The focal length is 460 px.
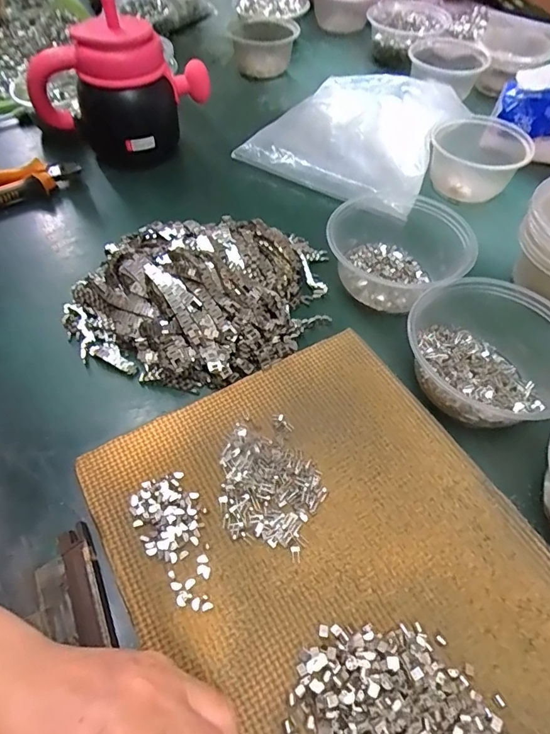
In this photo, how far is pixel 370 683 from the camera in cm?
26.8

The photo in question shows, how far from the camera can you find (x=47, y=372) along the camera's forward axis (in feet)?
1.317

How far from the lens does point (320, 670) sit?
0.911ft

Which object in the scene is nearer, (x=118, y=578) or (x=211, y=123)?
(x=118, y=578)

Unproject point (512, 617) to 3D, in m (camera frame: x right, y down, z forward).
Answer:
(0.152, 0.160, 0.309)

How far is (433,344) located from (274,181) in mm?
306

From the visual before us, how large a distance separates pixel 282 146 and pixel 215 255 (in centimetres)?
27.0

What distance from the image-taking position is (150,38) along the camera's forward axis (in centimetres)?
47.5

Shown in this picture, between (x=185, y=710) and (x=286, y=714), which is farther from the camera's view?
(x=286, y=714)

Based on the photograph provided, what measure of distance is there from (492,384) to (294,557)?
217 mm

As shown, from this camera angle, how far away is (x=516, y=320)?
42.6 centimetres

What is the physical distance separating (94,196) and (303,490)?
1.495 ft

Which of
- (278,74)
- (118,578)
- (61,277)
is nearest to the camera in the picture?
(118,578)

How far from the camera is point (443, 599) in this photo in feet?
1.015

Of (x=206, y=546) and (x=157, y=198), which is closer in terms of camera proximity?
(x=206, y=546)

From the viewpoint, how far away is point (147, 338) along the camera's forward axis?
392 mm

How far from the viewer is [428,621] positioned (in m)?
0.300

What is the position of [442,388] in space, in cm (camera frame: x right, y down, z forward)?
(13.1, 1.7, 37.2)

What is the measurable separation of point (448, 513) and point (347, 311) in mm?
212

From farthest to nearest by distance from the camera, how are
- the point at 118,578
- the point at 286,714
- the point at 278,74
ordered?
the point at 278,74 → the point at 118,578 → the point at 286,714

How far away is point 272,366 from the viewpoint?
40.9cm

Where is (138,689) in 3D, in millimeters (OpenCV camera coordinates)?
(-62, 146, 212)
